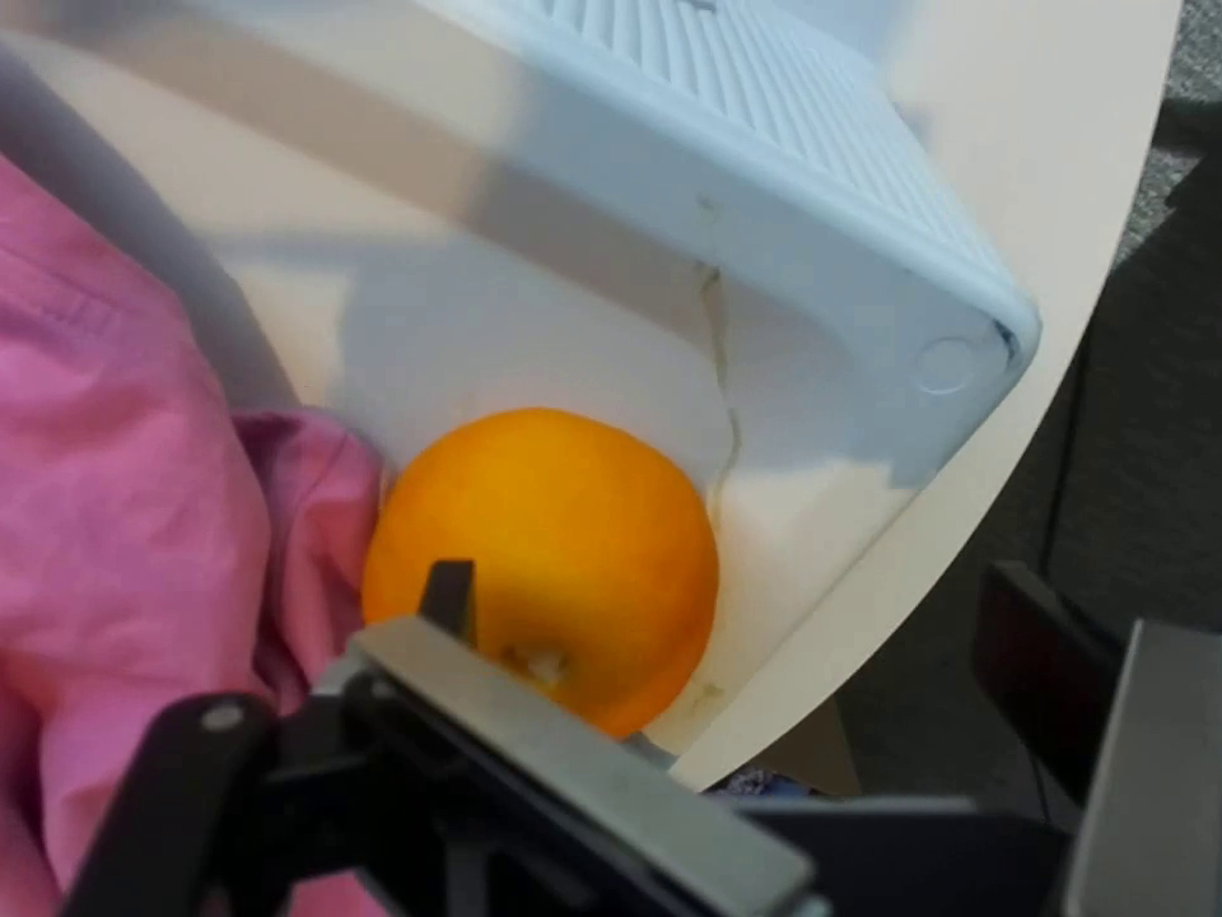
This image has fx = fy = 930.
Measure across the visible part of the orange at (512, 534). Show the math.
Real size ≈ 8.1 cm
Edges: (395, 480), (712, 627)
Apparent size = √((712 - 395)² + (627 - 480)²) = 349 px
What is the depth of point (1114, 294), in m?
1.155
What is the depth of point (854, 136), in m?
0.214
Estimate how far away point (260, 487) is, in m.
0.193
